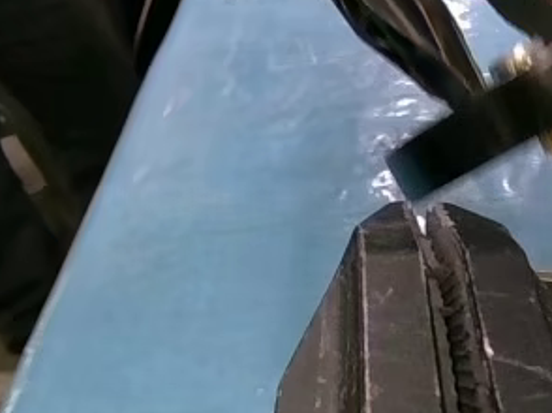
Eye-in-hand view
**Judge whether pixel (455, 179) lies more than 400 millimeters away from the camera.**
No

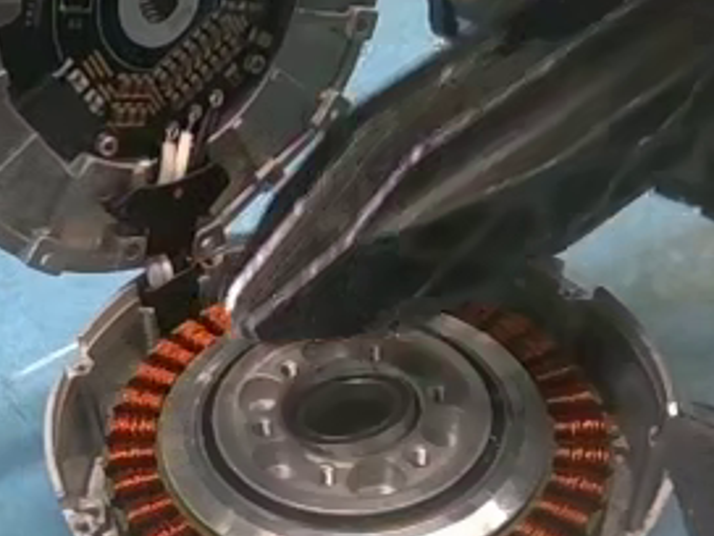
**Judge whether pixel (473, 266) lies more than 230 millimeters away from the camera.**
No

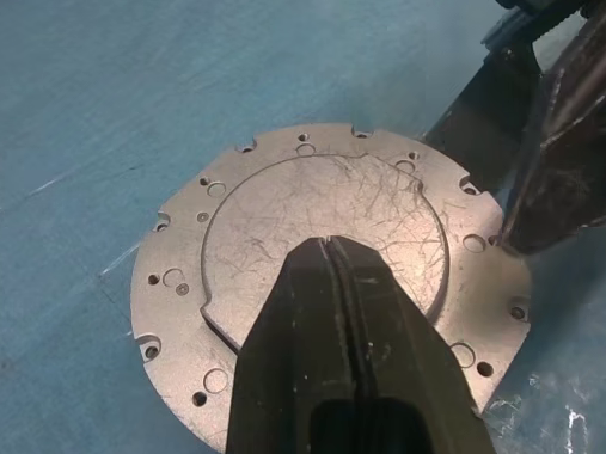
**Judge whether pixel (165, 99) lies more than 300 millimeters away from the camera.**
No

